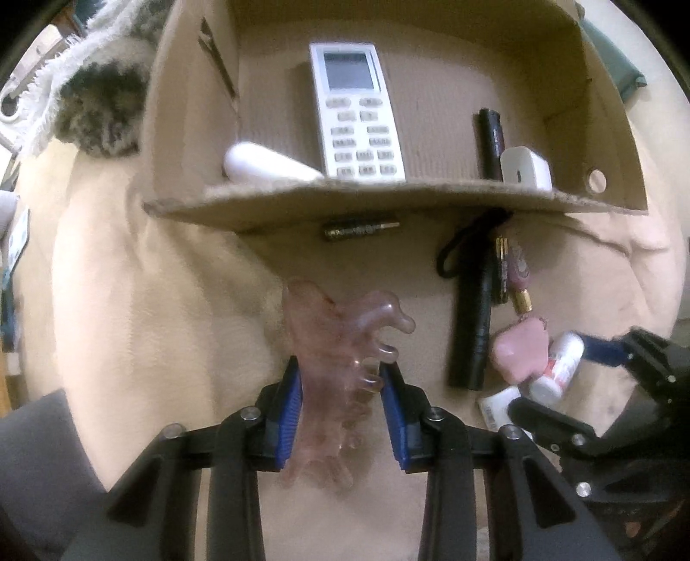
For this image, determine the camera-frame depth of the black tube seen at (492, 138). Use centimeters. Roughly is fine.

14

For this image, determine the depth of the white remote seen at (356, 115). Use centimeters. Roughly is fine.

12

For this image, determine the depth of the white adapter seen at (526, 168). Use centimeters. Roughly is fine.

12

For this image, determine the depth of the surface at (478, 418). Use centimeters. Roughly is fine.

13

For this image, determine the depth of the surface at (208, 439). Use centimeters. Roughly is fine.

6

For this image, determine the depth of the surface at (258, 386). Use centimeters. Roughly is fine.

12

